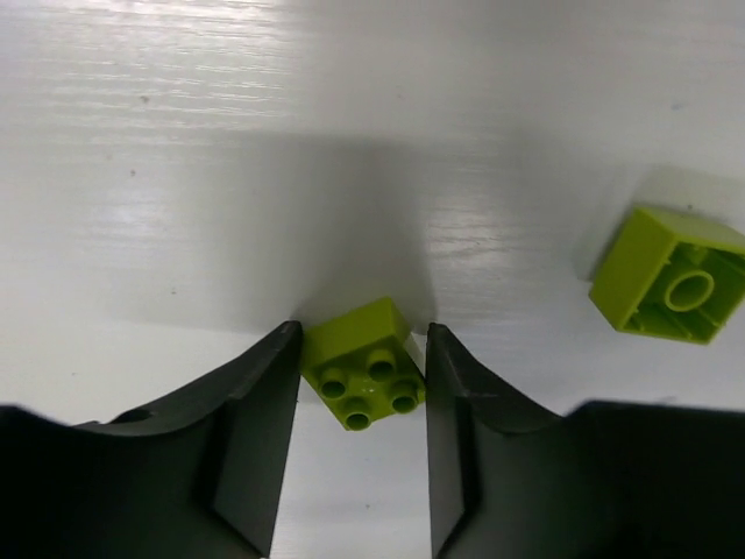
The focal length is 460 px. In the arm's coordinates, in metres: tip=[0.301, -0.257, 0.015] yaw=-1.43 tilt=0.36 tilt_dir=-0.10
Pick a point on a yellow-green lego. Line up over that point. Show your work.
Yellow-green lego: at (361, 360)
Spot straight below the gripper: (353, 334)
Offset right in the picture ≈ 0.002 m
Offset up in the picture ≈ 0.001 m
Picture right, in the arm's axes = (cos(yaw), sin(yaw)) = (cos(-1.43), sin(-1.43)) = (0.140, -0.990)
Picture up, in the arm's axes = (-sin(yaw), cos(yaw)) = (0.990, 0.140)
Move = offset right * picture right + offset up * picture up = 0.002 * (0.140, -0.990) + 0.001 * (0.990, 0.140) = (0.001, -0.002) m
Goal = tip + move = (0.301, -0.257) + (0.001, -0.002) = (0.302, -0.259) m
Length of the move = sqrt(0.001^2 + (-0.002)^2) = 0.002 m
Lined up to begin with (within 0.02 m)? 0.002 < 0.02, so yes
